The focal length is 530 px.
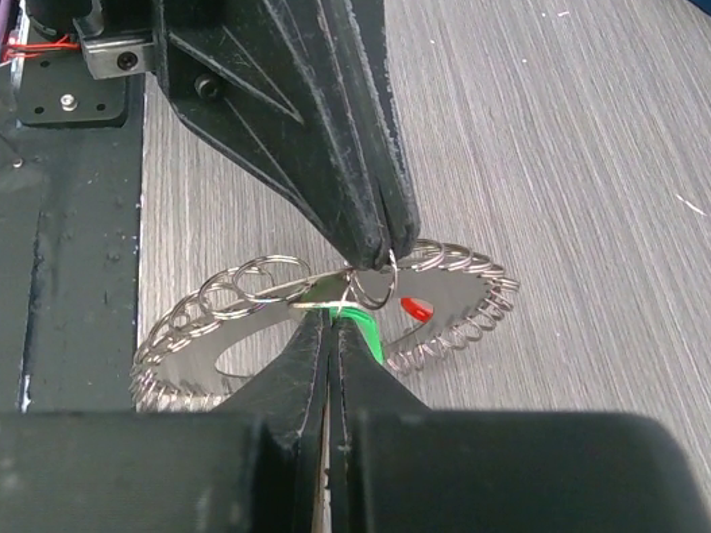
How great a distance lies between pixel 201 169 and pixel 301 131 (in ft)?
0.780

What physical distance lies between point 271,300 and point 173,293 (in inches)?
7.03

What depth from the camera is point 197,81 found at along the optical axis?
0.488 ft

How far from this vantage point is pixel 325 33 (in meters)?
0.114

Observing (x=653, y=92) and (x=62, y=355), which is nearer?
(x=62, y=355)

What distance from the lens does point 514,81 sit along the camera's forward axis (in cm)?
39.9

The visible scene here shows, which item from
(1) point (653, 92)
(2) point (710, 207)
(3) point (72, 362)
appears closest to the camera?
(3) point (72, 362)

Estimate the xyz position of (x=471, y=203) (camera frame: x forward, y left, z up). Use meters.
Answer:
(0.354, -0.077, 0.042)

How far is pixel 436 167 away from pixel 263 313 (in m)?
0.238

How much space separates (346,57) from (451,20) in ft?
1.125

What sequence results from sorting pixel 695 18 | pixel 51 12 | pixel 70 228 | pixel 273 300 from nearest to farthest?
pixel 273 300
pixel 70 228
pixel 51 12
pixel 695 18

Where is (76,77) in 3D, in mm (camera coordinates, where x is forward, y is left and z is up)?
(353, 192, 130)

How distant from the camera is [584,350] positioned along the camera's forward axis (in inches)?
12.69

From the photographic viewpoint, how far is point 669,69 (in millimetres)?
420

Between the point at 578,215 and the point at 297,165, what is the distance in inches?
10.99

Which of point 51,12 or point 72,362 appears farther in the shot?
point 51,12

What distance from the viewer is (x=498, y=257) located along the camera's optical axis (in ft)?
1.120

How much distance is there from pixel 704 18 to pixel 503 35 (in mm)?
179

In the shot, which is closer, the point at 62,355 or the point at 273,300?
the point at 273,300

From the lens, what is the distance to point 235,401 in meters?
0.085

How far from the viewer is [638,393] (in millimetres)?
315

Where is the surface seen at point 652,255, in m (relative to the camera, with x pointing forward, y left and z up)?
(0.353, -0.196, 0.007)

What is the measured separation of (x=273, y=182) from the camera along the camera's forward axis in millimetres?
142
